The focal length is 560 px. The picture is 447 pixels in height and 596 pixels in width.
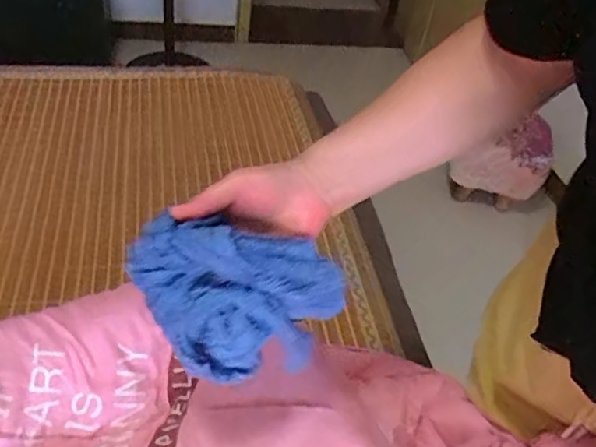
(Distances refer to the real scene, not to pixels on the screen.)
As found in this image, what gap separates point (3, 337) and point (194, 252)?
0.347 m

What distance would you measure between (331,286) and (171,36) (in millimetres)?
2154

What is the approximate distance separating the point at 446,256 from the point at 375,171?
401 millimetres

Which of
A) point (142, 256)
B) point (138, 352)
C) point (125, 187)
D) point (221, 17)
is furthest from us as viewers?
point (221, 17)

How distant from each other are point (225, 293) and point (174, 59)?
7.520ft

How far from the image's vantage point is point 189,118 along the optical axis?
1.167 metres

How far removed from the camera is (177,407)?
612 millimetres

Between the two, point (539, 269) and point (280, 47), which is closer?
point (539, 269)

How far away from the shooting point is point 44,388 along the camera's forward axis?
1.953ft

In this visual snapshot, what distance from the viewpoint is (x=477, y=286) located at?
2.668ft

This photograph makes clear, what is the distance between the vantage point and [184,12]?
231.4 cm

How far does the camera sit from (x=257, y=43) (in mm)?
2764

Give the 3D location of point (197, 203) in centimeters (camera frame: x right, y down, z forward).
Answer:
(-8.0, -1.6, 43.9)

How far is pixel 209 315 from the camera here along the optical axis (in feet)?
1.421

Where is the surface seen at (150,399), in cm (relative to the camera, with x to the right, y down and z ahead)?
(-16.7, 20.0, 62.7)

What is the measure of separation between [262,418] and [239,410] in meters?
0.026

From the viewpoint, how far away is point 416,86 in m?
0.457

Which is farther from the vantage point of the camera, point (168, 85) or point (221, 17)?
point (221, 17)

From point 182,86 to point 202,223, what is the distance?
89.2 centimetres

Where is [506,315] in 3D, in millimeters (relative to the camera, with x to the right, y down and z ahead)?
(215, 94, 587)

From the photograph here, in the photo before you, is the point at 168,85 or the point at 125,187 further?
the point at 168,85

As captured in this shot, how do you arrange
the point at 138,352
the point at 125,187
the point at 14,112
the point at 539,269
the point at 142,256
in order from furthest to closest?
1. the point at 14,112
2. the point at 125,187
3. the point at 138,352
4. the point at 539,269
5. the point at 142,256

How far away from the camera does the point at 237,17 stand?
2.558 meters
